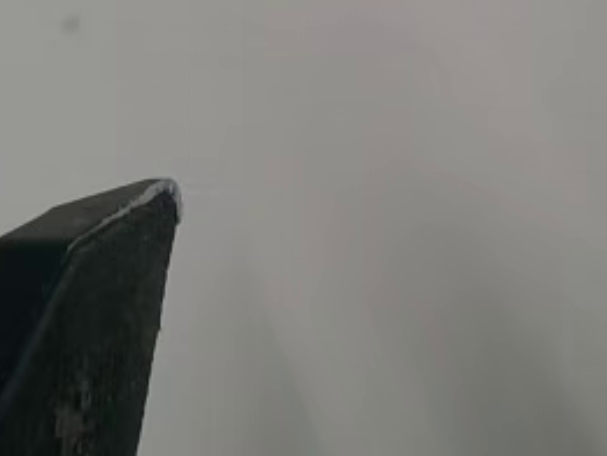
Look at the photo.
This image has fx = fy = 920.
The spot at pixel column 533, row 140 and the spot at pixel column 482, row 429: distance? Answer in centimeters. 5
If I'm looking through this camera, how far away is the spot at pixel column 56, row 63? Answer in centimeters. 17
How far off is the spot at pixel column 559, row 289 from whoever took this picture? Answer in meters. 0.14
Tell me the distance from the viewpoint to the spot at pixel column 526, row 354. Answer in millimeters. 136
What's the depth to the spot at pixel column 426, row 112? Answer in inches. 6
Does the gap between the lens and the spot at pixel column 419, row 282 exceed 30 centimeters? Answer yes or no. No
